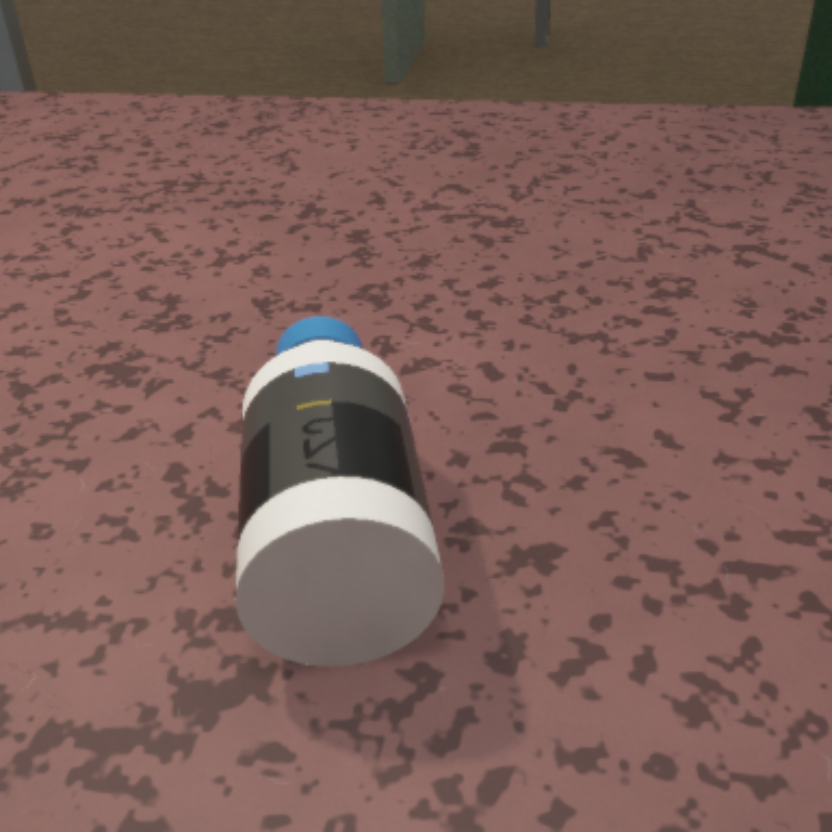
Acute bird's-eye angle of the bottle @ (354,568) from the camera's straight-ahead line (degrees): 6 deg
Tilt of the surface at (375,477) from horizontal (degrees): 27 deg
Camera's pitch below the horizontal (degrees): 35 deg
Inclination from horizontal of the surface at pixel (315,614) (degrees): 90 deg
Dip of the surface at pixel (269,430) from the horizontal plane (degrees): 36 deg
